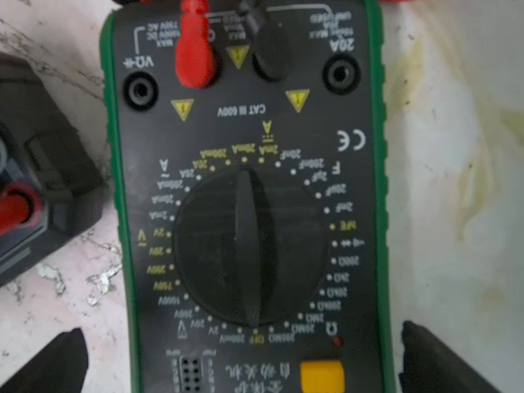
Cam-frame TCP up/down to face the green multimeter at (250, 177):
up
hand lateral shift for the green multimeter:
right: 0.003m
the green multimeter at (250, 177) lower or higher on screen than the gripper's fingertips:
higher
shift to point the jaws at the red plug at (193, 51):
left: 0.012m, then up: 0.072m
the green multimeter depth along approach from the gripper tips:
0.018m
